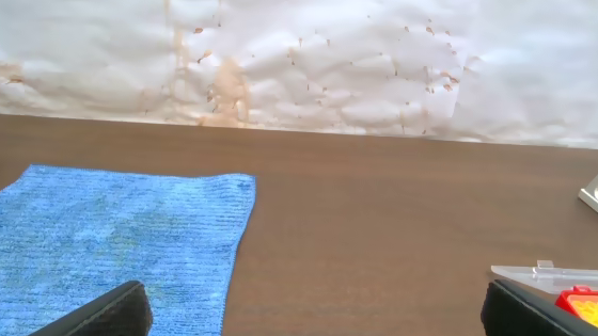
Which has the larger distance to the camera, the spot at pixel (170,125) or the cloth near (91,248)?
spot at pixel (170,125)

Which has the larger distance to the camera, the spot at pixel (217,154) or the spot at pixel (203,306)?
spot at pixel (217,154)

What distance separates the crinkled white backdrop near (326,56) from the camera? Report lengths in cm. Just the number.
56.8

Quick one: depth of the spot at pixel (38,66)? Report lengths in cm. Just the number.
58.0

